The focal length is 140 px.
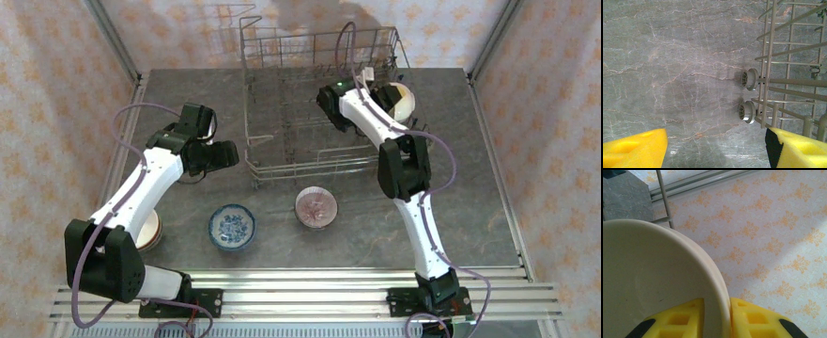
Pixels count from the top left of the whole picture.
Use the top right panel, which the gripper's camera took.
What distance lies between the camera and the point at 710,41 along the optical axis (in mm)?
222

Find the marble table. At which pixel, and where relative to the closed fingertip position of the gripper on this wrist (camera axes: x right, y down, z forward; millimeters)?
[673, 70], offset (-63, -57, 119)

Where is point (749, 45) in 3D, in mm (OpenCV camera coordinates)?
(62, -66, 236)

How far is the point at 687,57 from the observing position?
21.6 cm

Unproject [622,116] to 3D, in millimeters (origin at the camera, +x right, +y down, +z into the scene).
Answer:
(-133, 48, 201)

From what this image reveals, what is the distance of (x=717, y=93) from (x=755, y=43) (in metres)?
0.109

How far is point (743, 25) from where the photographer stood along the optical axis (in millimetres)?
232

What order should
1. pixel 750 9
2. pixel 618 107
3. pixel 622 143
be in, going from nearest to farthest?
pixel 622 143
pixel 618 107
pixel 750 9

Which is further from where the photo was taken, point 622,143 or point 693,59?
point 693,59

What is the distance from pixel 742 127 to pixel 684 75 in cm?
13.3

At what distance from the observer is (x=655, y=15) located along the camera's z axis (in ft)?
0.668

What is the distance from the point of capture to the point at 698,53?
0.718 feet

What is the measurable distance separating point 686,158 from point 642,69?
0.158 m

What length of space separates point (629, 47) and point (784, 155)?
0.733ft

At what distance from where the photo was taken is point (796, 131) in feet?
0.862

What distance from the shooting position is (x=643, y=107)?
206mm

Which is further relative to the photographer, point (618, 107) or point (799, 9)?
point (799, 9)

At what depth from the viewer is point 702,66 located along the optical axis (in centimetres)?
22.1
